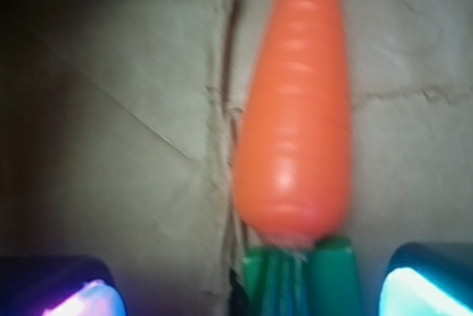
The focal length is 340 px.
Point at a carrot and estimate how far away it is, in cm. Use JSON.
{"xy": [294, 154], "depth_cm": 8.2}
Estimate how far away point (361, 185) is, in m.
0.101
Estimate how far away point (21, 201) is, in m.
0.119
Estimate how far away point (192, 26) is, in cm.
11.1
